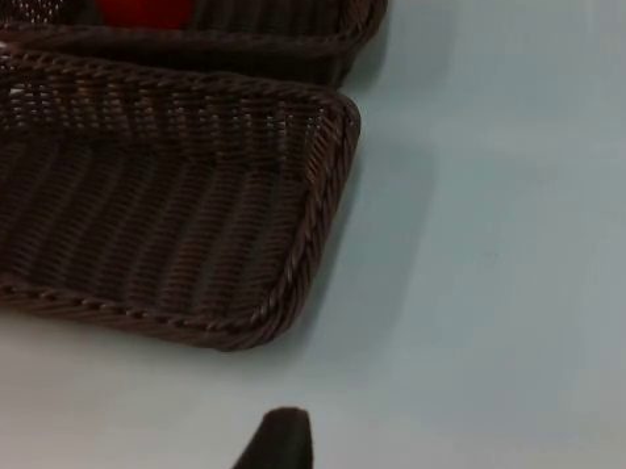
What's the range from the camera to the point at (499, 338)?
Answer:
44.6 cm
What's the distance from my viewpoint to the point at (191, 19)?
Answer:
64.6 cm
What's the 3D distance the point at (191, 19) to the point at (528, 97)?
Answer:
27.1 cm
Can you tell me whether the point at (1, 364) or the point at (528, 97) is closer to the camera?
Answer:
The point at (1, 364)
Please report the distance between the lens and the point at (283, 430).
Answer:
10.6 cm
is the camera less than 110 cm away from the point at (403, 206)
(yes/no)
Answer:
Yes
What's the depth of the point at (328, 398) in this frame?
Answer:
43.2 cm
